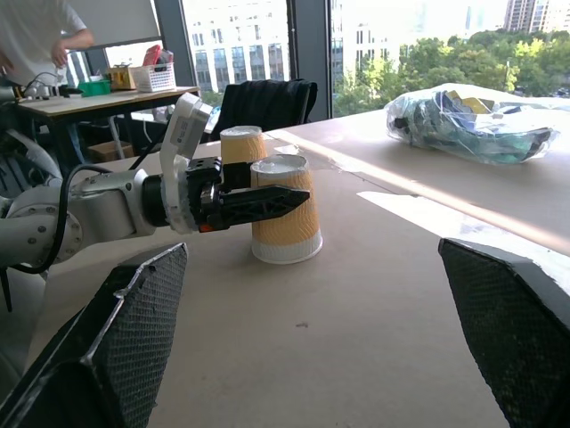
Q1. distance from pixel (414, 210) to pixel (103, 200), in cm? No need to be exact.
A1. Roughly 31 centimetres.

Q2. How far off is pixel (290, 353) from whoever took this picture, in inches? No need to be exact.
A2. Roughly 9 inches.

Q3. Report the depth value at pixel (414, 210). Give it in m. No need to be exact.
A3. Roughly 0.39 metres.

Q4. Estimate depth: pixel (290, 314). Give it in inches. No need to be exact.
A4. Roughly 10 inches.

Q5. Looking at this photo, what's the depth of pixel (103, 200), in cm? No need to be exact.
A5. Roughly 28 centimetres.

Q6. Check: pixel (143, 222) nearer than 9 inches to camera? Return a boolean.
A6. False

